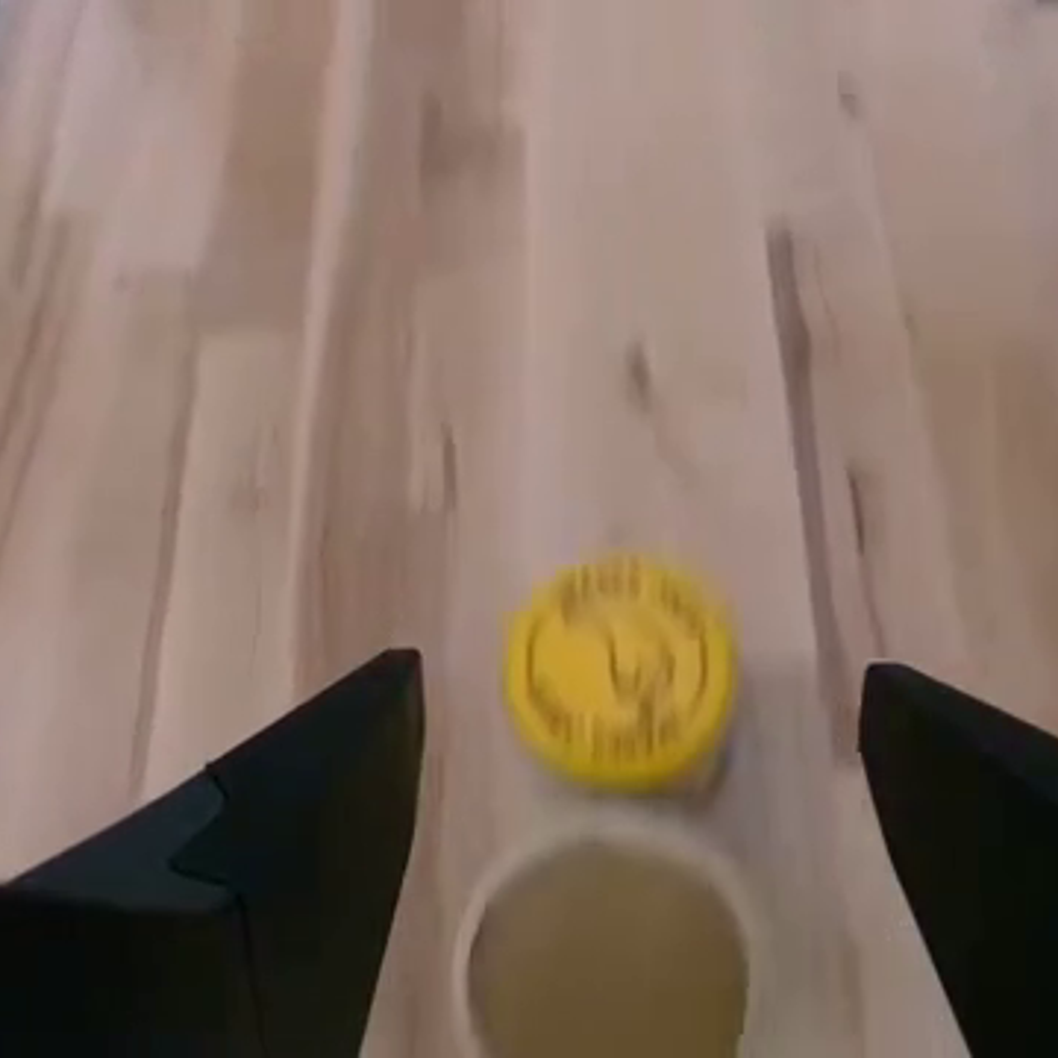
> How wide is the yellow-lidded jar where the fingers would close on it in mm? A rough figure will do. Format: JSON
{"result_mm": 47}
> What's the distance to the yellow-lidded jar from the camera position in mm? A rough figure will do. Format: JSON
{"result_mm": 191}
